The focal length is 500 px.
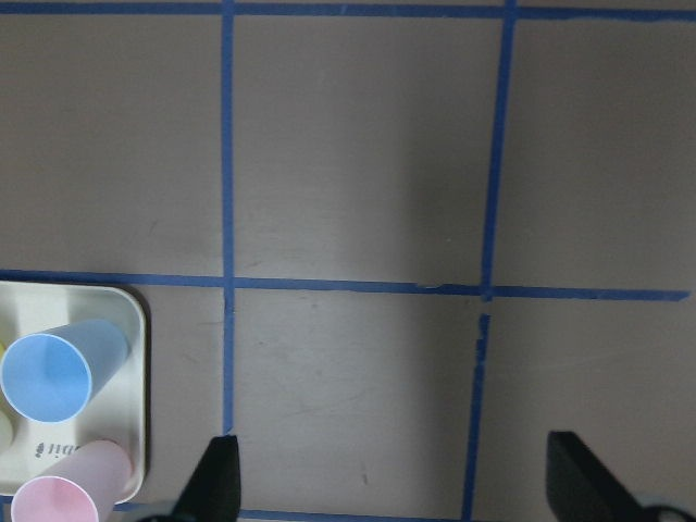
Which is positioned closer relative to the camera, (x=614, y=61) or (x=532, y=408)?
(x=614, y=61)

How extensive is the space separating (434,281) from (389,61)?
0.20 metres

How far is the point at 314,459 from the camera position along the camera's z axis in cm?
50.6

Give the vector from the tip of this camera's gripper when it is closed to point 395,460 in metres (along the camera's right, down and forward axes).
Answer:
(0.032, 0.139, 0.342)

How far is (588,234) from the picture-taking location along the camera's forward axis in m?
0.46

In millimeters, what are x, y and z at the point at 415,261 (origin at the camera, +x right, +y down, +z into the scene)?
(61, -1, 474)

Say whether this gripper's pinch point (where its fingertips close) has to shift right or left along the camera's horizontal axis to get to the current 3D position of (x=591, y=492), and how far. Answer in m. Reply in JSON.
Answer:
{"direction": "right", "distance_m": 0.043}

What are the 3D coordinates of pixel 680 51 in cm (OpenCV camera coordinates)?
(28.7, -18.5, 43.8)

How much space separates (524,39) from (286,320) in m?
0.33

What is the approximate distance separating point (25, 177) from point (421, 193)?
0.38 meters

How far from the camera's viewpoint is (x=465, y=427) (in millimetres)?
494

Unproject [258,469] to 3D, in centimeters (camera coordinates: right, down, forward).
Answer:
(-9.4, 20.9, 51.1)

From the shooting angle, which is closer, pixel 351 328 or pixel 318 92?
pixel 318 92

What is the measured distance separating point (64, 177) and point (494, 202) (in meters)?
0.40

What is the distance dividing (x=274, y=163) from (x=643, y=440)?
17.44 inches

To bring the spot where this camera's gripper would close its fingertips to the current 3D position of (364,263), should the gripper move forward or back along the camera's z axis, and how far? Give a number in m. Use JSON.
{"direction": "forward", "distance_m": 0.317}

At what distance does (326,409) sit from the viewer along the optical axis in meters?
0.50

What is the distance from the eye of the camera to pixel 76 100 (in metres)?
0.47

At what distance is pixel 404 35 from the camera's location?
1.463 feet

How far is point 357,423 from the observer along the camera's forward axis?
49.9 centimetres

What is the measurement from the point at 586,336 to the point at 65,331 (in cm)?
47.3

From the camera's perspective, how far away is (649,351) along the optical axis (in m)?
0.48

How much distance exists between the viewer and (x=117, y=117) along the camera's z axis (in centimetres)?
46.8

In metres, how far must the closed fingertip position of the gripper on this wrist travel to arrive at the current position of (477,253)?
0.33

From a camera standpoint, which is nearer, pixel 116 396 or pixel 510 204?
pixel 510 204
